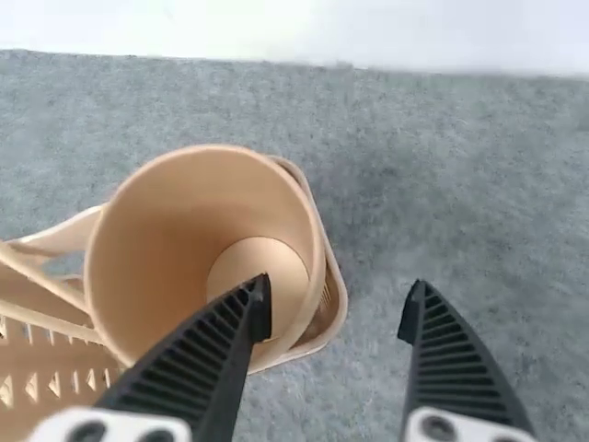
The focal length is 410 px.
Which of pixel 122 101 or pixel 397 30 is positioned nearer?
pixel 397 30

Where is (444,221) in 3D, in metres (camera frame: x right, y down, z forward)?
(0.107, 0.000, 0.315)

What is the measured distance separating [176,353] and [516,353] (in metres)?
0.262

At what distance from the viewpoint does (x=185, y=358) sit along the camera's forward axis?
93mm

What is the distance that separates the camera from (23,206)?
341 millimetres

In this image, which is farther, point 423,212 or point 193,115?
point 193,115

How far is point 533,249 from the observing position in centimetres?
30.4

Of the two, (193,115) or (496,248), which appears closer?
(496,248)

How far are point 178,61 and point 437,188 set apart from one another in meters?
0.255

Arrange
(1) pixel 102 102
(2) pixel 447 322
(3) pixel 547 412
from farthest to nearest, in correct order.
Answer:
(1) pixel 102 102, (3) pixel 547 412, (2) pixel 447 322

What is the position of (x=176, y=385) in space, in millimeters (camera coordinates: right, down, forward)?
(-26, 34, 87)

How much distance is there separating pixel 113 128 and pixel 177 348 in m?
0.318

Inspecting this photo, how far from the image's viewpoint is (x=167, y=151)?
0.350 meters

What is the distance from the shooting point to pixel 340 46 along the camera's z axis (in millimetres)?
340

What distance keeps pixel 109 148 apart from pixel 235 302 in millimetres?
290

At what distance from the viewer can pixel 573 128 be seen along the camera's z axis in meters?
0.334

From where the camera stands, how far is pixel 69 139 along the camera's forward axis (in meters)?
0.360

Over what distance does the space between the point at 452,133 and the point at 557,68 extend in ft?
0.324

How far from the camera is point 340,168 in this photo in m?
0.335

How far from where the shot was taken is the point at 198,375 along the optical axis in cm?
9.0

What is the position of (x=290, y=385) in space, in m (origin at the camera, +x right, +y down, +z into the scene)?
(-0.009, 0.112, 0.284)

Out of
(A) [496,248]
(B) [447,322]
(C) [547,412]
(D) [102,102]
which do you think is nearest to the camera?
(B) [447,322]

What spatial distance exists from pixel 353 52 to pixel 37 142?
282 mm
